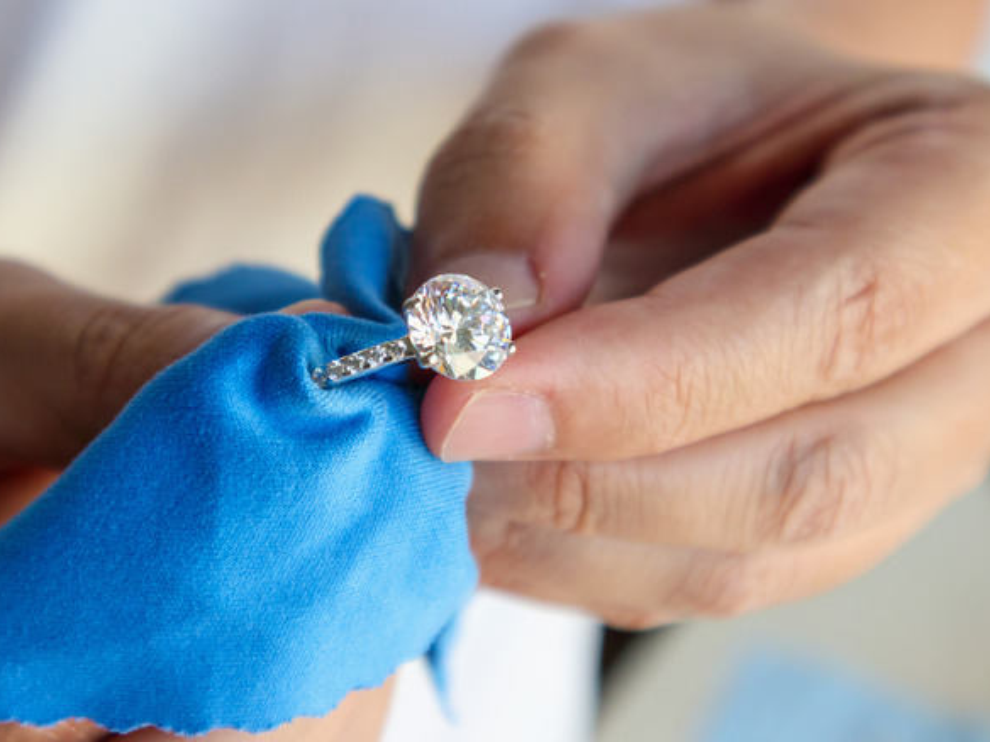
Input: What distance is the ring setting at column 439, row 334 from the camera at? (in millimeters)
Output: Around 150 mm.
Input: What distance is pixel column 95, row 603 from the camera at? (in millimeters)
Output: Around 148 mm.
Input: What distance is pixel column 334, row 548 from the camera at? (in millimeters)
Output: Around 155 mm.
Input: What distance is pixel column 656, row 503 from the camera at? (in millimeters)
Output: Around 185 mm.
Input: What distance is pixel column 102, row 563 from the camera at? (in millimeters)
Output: Around 148 mm.
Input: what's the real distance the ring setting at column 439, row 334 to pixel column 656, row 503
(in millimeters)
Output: Roughly 49 mm.
